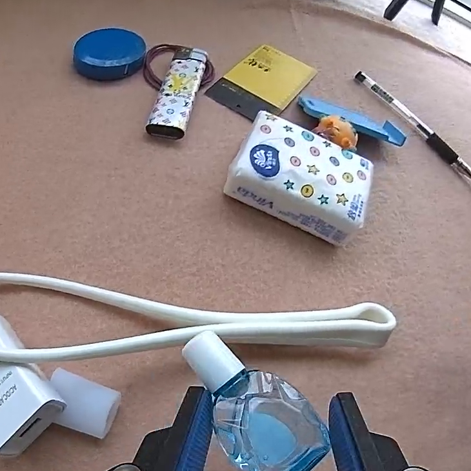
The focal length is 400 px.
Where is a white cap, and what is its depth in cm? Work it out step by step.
Location: (205, 354)
Opposite edges: (194, 337), (228, 381)
Apparent size = √((228 - 194)² + (381 - 337)²) = 56 px
True size ≈ 1.8 cm
Depth = focal length · true size / apparent size = 400 · 1.8 / 56 = 12.9 cm
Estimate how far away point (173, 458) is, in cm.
8.2
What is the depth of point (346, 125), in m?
0.221
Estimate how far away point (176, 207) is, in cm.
19.8
